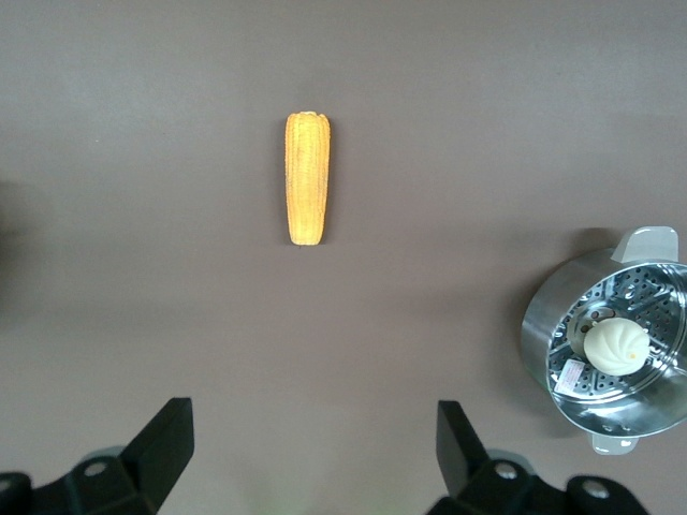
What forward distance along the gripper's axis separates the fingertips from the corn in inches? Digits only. 12.7
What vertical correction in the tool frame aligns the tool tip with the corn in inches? 5.3 up
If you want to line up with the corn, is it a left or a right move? left
